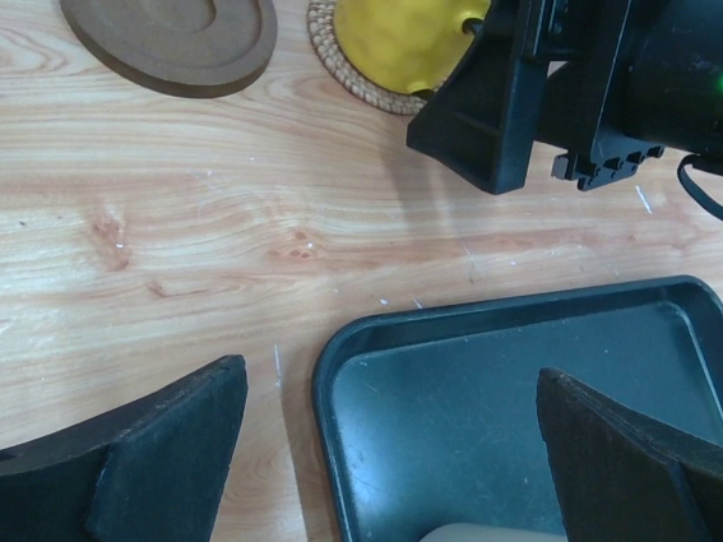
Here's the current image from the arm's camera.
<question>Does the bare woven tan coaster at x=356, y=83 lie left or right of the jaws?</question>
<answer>left</answer>
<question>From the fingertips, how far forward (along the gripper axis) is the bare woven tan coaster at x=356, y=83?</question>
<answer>22.7 cm</answer>
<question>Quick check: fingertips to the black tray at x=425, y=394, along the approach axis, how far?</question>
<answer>6.0 cm</answer>
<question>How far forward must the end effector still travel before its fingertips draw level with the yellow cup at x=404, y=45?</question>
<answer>21.2 cm</answer>
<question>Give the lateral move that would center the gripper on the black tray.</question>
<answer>right by 1.8 cm</answer>
